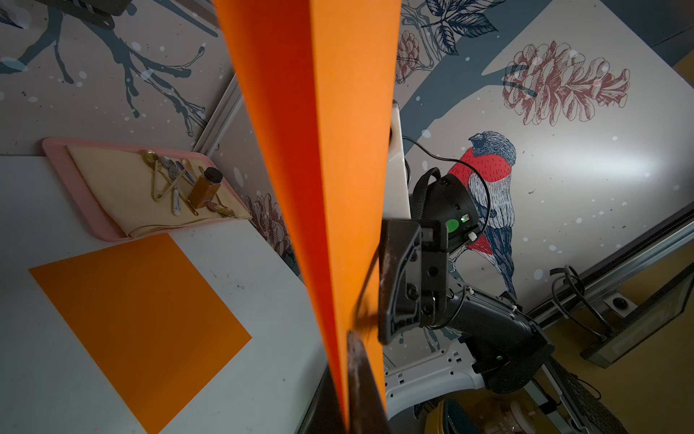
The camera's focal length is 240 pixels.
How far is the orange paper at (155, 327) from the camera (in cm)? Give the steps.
True size: about 29.2 cm
Endpoints: (98, 251), (201, 388)
Apparent size = sqrt((201 - 98)^2 + (388 - 251)^2) = 171 px
Depth = focal length * true size / apparent size = 240 * 29.2 / 171 = 41.0 cm
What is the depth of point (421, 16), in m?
0.59
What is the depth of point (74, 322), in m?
0.35
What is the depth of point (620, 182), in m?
0.54
